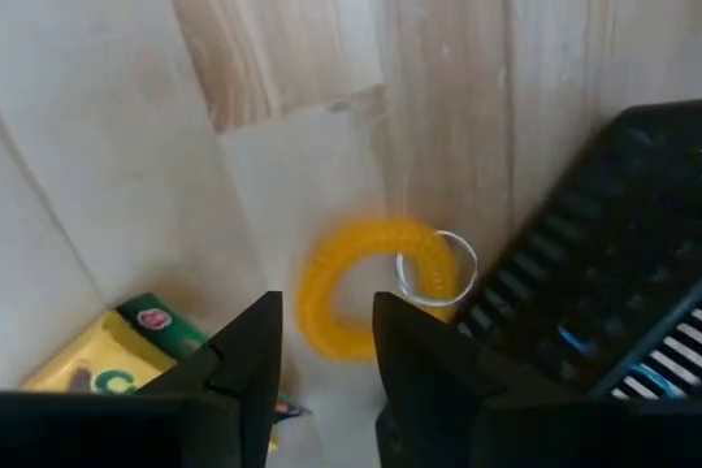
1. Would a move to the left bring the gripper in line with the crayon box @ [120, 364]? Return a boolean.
true
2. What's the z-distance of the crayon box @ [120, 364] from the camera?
11cm
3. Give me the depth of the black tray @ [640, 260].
9cm
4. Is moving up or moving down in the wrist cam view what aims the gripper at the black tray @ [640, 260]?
up
